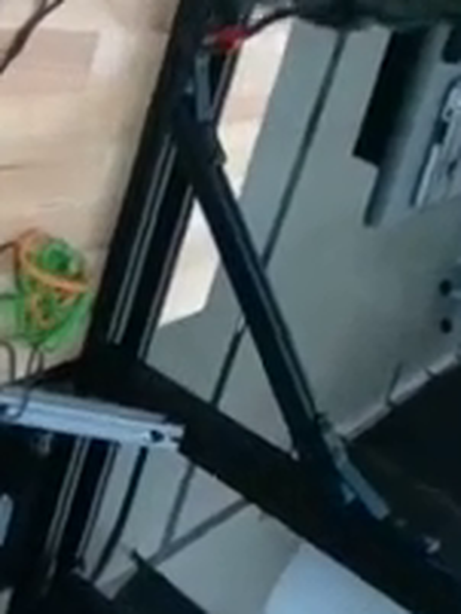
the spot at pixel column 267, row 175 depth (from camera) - 3.01 m
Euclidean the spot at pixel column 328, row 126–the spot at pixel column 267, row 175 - 0.35 m
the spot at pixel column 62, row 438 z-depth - 0.85 m
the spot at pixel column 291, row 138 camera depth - 3.03 m
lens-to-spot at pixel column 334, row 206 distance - 3.56 m
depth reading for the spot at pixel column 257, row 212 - 3.09 m
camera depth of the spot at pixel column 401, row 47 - 1.02 m
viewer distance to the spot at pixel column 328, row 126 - 3.23 m
